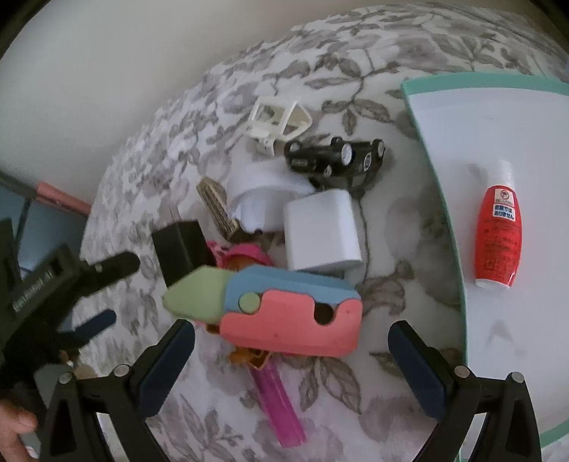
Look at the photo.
| the point at column 289, row 58 depth estimate | 9.8 inches |
| proximity winner the point at column 464, row 294 vs the point at column 409, row 219 | the point at column 464, row 294 |
| green-rimmed tray position in the image | column 429, row 137 |
